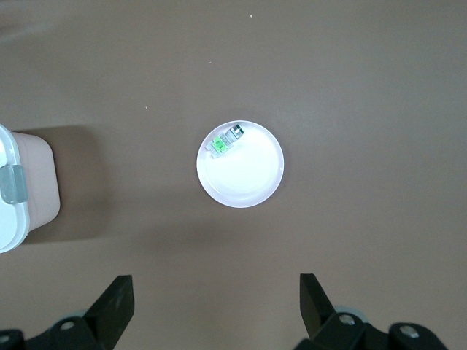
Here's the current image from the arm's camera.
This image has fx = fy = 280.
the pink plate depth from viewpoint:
614 millimeters
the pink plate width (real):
186 millimeters
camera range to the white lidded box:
482 millimeters
